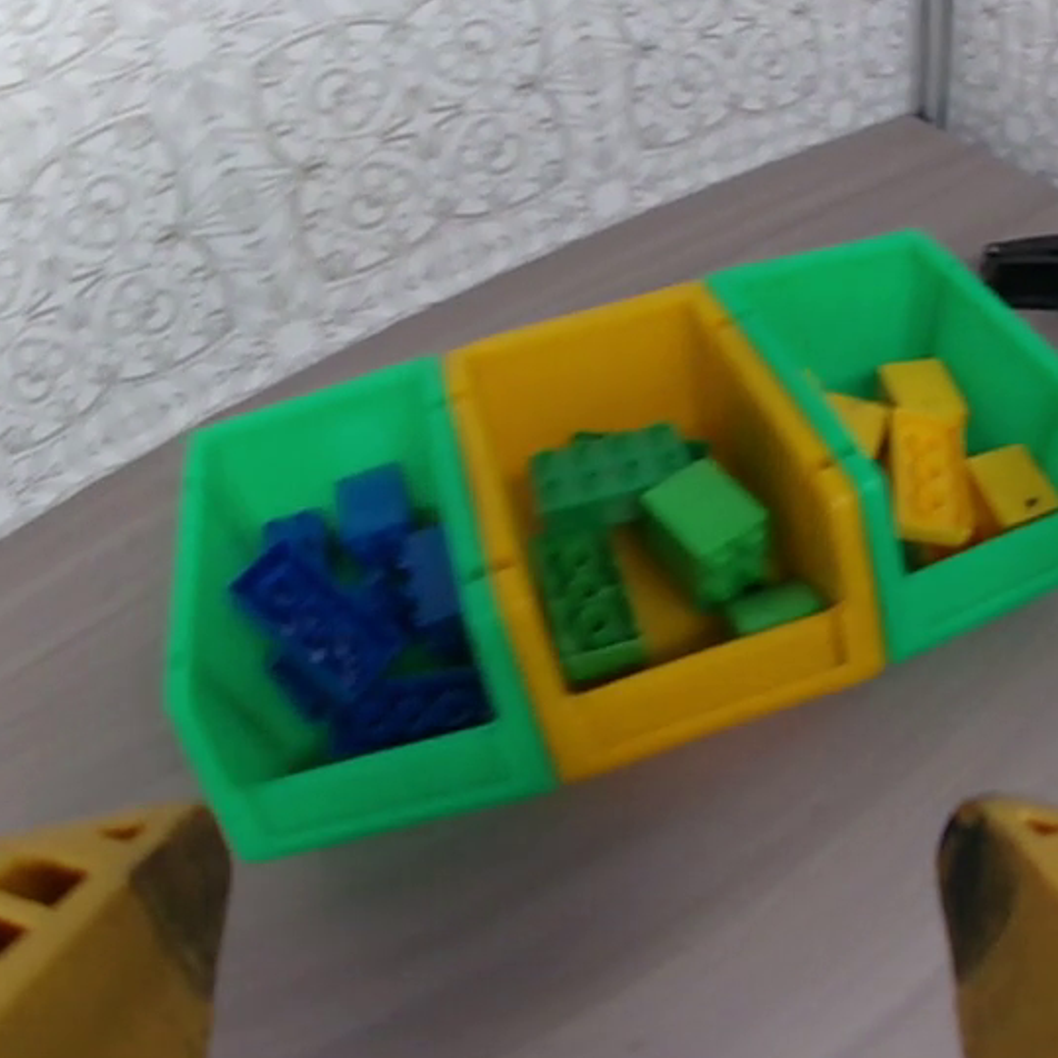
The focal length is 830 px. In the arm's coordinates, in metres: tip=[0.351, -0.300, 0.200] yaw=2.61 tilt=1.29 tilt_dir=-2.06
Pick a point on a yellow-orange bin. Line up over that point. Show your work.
Yellow-orange bin: at (662, 356)
Spot straight below the gripper: (642, 1027)
Offset right in the image ≈ 0.027 m
Offset up in the image ≈ 0.269 m
Image right, in the arm's axes = (cos(yaw), sin(yaw)) = (cos(2.61), sin(2.61)) = (-0.862, 0.507)
Image up, in the arm's axes = (-sin(yaw), cos(yaw)) = (-0.507, -0.862)
Move = offset right × image right + offset up × image up = 0.027 × (-0.862, 0.507) + 0.269 × (-0.507, -0.862) = (-0.160, -0.218) m
New position = tip + move = (0.351, -0.300) + (-0.160, -0.218) = (0.191, -0.518) m
Distance to move = √((-0.160)² + (-0.218)²) = 0.270 m
Lined up already (within 0.02 m)? 0.270 ≥ 0.02, so no
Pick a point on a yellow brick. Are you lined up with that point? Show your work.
Yellow brick: at (1015, 493)
Spot straight below the gripper: (642, 1027)
Offset right in the image ≈ 0.169 m
Offset up in the image ≈ 0.178 m
Image right, in the arm's axes = (cos(yaw), sin(yaw)) = (cos(2.61), sin(2.61)) = (-0.862, 0.507)
Image up, in the arm's axes = (-sin(yaw), cos(yaw)) = (-0.507, -0.862)
Move = offset right × image right + offset up × image up = 0.169 × (-0.862, 0.507) + 0.178 × (-0.507, -0.862) = (-0.236, -0.068) m
New position = tip + move = (0.351, -0.300) + (-0.236, -0.068) = (0.115, -0.368) m
Distance to move = √((-0.236)² + (-0.068)²) = 0.246 m
Lined up (within 0.02 m)? 0.246 ≥ 0.02, so no
